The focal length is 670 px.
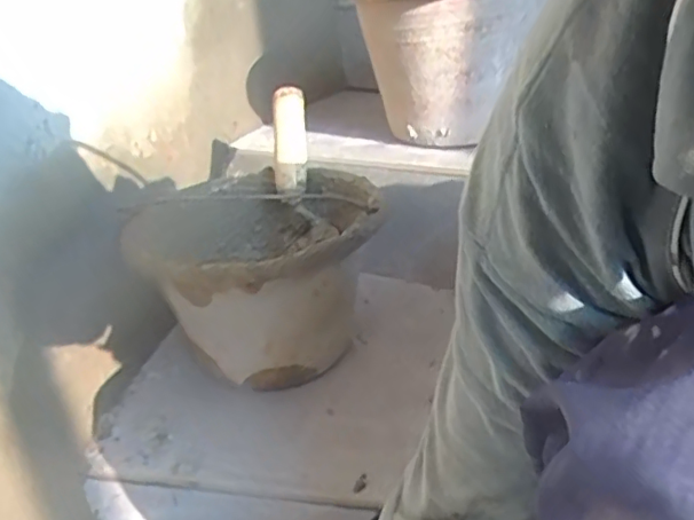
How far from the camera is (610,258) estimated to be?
22.8 cm

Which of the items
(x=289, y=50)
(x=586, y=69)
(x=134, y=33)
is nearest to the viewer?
(x=586, y=69)

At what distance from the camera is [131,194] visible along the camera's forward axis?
28.60 inches

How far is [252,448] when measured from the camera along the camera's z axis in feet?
1.947

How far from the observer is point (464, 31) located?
72.8 centimetres

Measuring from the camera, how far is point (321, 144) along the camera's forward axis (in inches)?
35.28

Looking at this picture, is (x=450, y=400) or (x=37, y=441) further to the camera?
(x=37, y=441)

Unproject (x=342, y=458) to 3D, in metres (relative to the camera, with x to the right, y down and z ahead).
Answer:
(-0.003, 0.169, 0.571)

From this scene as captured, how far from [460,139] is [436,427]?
1.744 ft

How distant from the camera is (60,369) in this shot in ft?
1.995

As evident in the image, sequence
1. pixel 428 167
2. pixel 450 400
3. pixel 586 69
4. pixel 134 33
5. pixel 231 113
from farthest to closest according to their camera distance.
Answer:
1. pixel 231 113
2. pixel 428 167
3. pixel 134 33
4. pixel 450 400
5. pixel 586 69

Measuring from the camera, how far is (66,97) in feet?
1.988

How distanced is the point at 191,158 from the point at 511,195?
26.43 inches

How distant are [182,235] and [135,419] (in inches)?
8.25

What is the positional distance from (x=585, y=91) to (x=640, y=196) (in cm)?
3.9

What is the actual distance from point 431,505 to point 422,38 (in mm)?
575

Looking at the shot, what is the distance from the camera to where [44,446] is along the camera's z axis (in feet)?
1.888

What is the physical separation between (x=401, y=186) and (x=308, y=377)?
0.827 ft

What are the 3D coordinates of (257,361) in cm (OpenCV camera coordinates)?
(-8.5, 9.6, 63.3)

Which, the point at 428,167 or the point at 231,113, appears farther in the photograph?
the point at 231,113

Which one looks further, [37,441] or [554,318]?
[37,441]

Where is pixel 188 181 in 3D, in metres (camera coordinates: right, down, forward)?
(-0.206, -0.102, 0.871)

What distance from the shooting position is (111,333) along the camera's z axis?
0.686 metres
